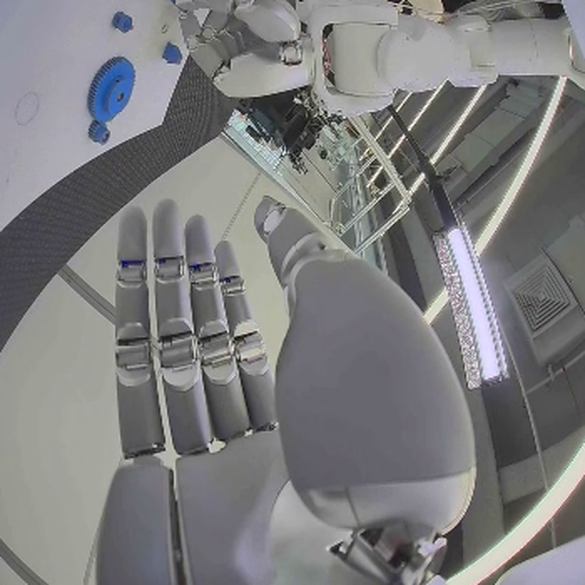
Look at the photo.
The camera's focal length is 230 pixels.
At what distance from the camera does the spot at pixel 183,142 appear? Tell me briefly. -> Depth: 0.455 metres.
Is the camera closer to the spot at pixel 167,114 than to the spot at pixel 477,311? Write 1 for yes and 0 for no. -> 1
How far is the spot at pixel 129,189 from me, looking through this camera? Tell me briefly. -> Approximately 0.352 metres.
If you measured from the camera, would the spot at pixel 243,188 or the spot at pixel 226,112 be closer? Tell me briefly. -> I'd say the spot at pixel 226,112.
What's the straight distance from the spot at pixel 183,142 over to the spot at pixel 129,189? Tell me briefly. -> About 0.171 metres apart.
